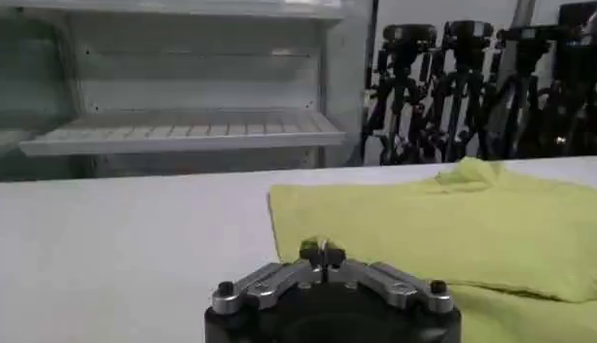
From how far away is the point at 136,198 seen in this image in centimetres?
42.7

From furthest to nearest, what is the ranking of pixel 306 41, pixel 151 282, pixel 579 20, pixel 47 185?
pixel 579 20 > pixel 306 41 > pixel 47 185 > pixel 151 282

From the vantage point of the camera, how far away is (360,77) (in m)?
0.883

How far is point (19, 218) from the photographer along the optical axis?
37.8cm

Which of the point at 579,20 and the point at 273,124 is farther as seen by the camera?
the point at 579,20

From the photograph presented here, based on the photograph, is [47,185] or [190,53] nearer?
[47,185]

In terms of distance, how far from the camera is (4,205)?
40.4cm

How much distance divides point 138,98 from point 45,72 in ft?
0.905

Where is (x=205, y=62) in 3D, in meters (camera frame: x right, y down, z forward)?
(-0.344, -0.403, 1.194)

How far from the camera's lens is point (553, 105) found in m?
1.161

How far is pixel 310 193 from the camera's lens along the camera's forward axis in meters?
0.450

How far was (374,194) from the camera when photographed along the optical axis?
455mm

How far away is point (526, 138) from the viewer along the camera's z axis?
1.224m

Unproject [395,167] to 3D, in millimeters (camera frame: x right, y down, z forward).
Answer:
(168, -7, 556)

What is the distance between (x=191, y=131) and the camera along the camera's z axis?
982 millimetres

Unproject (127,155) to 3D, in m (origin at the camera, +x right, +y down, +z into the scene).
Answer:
(-0.655, -0.060, 1.234)

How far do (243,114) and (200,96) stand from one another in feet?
0.605

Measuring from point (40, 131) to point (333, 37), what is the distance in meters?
0.967

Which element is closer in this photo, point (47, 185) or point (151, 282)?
point (151, 282)

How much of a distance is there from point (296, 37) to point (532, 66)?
91.7 centimetres

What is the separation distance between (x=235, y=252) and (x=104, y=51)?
44.01 inches

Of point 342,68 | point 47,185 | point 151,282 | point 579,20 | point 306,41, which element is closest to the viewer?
point 151,282

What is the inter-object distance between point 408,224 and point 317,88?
1.002m
